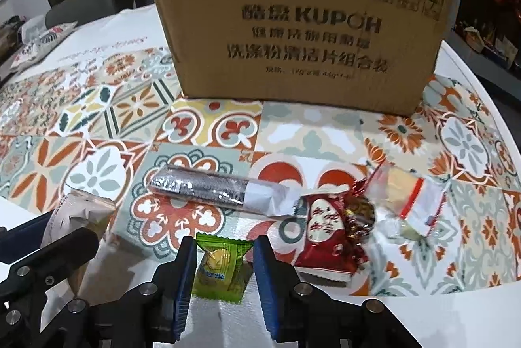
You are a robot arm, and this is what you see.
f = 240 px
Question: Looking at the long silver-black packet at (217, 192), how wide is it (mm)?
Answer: 22 mm

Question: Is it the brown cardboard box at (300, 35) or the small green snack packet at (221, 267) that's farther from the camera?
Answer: The brown cardboard box

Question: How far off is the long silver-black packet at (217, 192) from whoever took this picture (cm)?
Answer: 15.6 cm

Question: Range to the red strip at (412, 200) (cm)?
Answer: 13.0 cm

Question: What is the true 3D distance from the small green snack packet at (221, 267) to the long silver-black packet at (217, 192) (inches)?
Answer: 1.9 in

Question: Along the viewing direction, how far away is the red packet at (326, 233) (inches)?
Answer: 5.0 in

